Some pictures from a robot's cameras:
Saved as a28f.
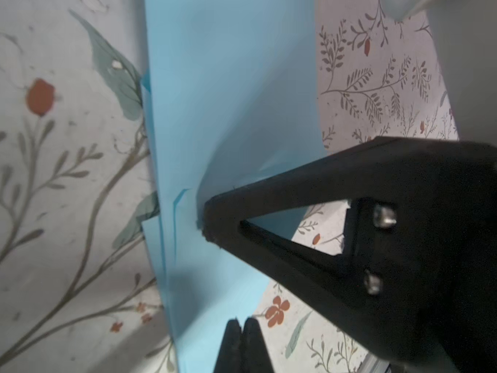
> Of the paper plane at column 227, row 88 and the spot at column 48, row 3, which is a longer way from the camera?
The paper plane at column 227, row 88
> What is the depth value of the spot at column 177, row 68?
About 9.4 cm
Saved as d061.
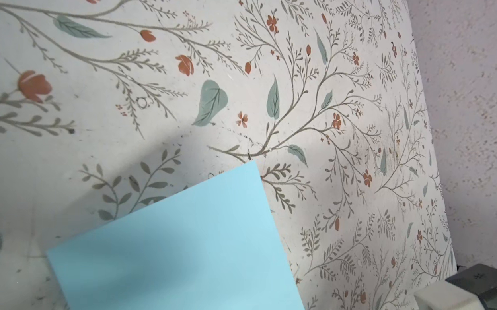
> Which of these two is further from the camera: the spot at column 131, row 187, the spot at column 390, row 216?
The spot at column 390, row 216
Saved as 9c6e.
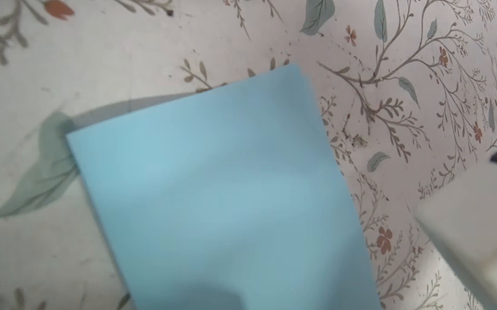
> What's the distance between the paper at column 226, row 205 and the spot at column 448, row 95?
About 21.8 cm
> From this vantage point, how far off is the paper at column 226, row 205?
About 10.1 cm
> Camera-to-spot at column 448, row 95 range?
About 23.5 cm
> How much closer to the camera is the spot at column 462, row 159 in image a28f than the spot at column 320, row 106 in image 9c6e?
7.7 cm
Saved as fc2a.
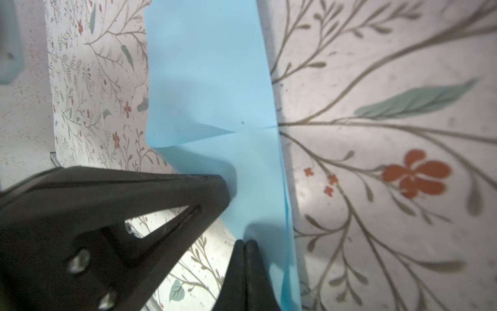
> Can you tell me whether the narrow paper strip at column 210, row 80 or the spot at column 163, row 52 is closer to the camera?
The narrow paper strip at column 210, row 80
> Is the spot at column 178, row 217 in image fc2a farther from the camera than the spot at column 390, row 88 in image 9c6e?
Nope
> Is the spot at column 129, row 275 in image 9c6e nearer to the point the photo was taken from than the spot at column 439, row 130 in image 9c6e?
Yep
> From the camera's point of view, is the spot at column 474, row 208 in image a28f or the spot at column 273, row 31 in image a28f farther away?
The spot at column 273, row 31 in image a28f
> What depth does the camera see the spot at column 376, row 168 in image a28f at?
About 7.1 cm
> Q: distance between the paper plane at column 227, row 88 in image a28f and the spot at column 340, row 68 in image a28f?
About 9.1 cm
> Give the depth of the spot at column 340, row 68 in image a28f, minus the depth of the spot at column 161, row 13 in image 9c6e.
6.1 cm
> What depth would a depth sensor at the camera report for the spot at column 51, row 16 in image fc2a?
About 31.1 cm
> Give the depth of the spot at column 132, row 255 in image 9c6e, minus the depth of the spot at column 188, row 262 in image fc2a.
-5.4 cm
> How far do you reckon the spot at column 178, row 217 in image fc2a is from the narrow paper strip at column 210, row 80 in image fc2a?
About 7.6 cm
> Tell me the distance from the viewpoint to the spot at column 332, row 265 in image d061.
About 23.4 cm
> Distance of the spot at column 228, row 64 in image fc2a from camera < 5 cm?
Nope
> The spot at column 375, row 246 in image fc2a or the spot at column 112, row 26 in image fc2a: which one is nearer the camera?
The spot at column 375, row 246 in image fc2a
